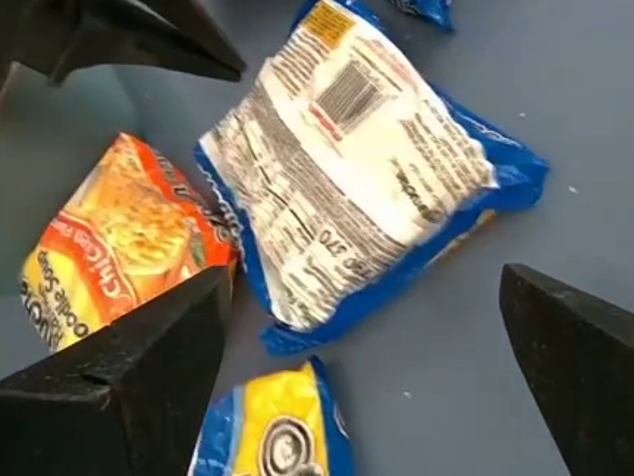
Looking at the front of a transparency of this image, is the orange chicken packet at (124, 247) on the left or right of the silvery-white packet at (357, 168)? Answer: left
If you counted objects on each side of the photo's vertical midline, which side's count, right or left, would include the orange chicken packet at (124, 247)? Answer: left
